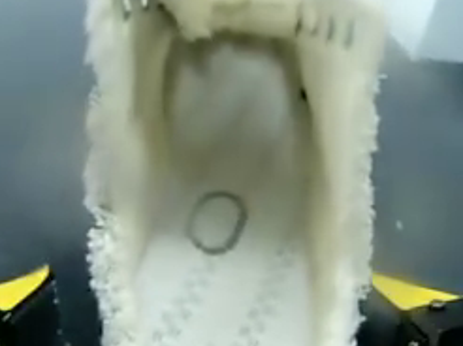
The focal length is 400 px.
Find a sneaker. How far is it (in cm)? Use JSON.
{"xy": [226, 241], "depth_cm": 14.7}
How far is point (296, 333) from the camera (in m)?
0.117
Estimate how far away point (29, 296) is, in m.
0.092
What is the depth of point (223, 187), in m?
0.169
